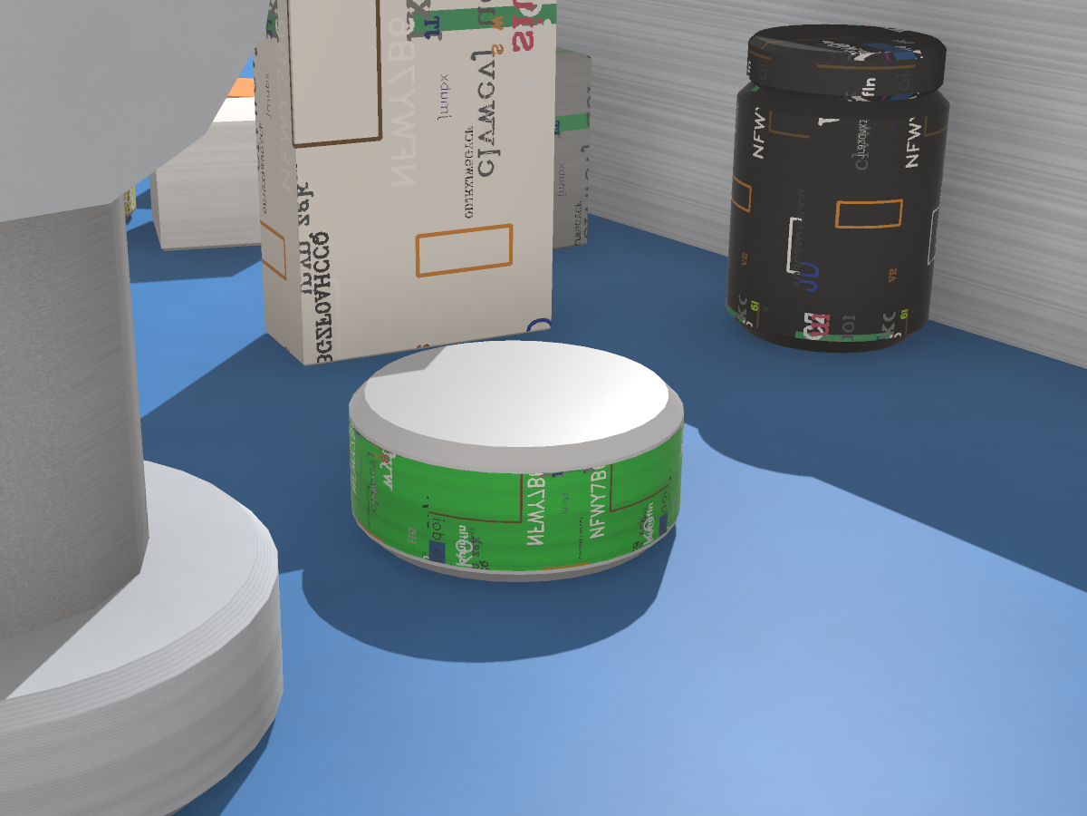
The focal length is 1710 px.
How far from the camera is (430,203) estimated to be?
552mm

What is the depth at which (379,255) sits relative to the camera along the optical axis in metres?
0.550

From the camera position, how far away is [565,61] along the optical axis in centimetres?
65.9

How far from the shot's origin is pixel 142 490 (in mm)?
342

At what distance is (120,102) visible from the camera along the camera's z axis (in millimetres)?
279

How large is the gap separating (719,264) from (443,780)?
37.1 centimetres

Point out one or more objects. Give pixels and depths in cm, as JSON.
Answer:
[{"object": "jar", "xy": [837, 186], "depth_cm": 54.5}]

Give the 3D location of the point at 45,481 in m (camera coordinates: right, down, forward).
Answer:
(-0.089, 0.013, 0.306)

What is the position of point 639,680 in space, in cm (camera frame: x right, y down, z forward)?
(2.1, 5.9, 36.8)

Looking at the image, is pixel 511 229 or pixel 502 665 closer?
pixel 502 665

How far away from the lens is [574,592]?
1.333ft

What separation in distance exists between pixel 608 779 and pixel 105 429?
117mm

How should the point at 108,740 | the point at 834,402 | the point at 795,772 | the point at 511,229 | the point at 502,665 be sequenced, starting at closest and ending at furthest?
the point at 108,740, the point at 795,772, the point at 502,665, the point at 834,402, the point at 511,229

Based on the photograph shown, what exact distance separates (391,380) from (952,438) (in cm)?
17.1

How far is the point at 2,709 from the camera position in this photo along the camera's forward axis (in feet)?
0.948

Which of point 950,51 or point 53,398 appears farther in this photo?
point 950,51

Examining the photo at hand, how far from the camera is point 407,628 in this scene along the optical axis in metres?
0.388

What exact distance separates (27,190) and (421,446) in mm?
148
